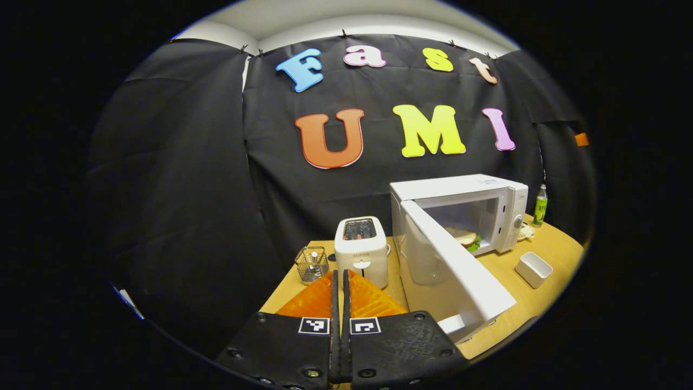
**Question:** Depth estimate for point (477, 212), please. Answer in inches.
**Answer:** Its depth is about 17.3 in.

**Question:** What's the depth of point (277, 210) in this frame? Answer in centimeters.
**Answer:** About 75.6 cm from the camera.

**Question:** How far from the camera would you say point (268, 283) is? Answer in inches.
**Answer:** Close to 28.3 in.

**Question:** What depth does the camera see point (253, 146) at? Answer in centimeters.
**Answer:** Maybe 69.0 cm.

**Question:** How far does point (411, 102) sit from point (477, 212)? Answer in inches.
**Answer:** Somewhere around 24.6 in.

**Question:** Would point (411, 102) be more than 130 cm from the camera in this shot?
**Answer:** no

